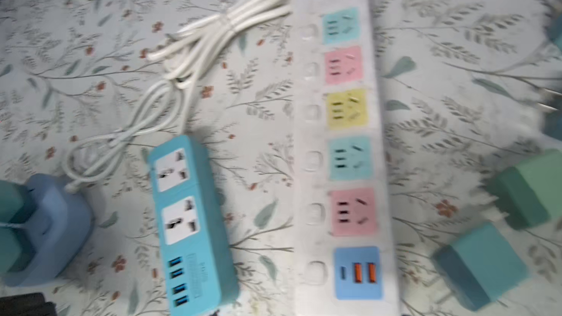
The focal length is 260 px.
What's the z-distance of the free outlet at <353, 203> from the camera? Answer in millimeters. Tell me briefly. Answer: 201 mm or so.
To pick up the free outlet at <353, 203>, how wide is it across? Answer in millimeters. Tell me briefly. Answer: Maybe 34 mm.
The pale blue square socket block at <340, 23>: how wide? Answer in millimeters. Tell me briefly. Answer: 35 mm wide.
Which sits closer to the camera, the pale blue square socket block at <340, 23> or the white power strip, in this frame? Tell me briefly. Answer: The white power strip sits closer.
